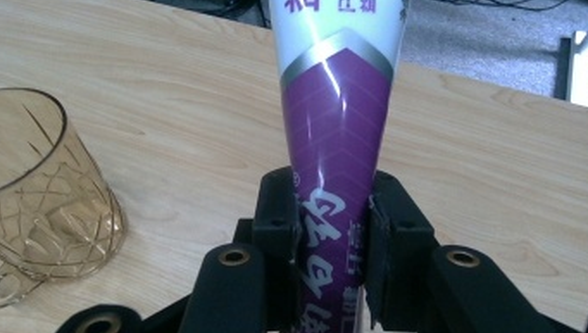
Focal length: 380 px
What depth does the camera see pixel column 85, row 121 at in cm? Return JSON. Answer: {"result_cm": 33.4}
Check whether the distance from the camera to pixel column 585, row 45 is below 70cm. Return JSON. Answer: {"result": false}
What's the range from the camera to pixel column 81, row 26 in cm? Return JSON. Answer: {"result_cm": 43.5}
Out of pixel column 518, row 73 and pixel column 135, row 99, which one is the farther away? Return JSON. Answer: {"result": "pixel column 518, row 73"}
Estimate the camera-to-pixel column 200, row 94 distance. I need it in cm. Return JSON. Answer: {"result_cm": 35.9}
